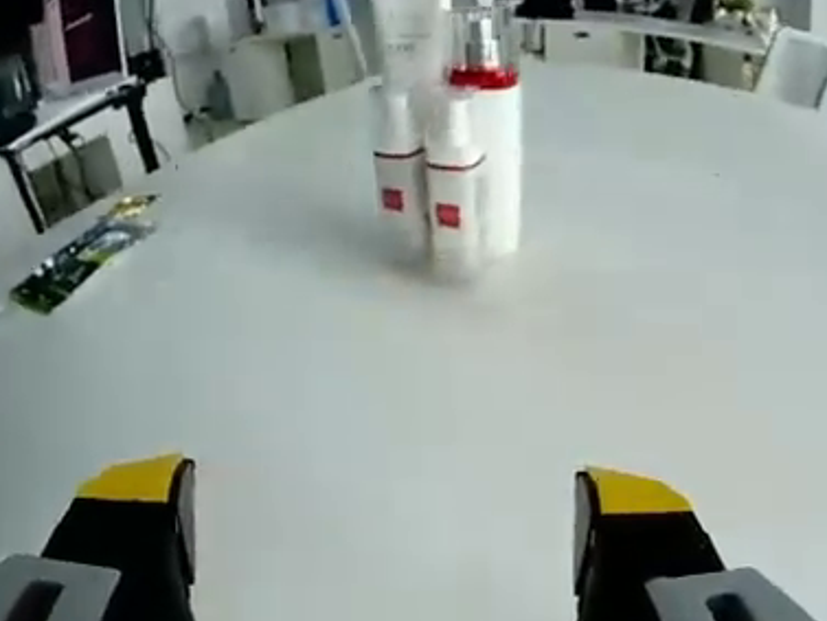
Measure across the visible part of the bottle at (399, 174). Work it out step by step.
Real size ≈ 10.8 cm
Endpoints: (395, 89), (404, 258)
Apparent size = √((404 - 395)² + (258 - 89)²) = 169 px
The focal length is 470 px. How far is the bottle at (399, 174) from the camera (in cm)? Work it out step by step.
Distance from the camera = focal length · real size / apparent size = 470 · 10.8 / 169 = 30.0 cm
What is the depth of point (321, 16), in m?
2.916
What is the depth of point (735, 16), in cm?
342.2
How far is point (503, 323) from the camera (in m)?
0.251
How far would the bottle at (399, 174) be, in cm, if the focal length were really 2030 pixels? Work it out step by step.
Distance from the camera = focal length · real size / apparent size = 2030 · 10.8 / 169 = 129.7 cm
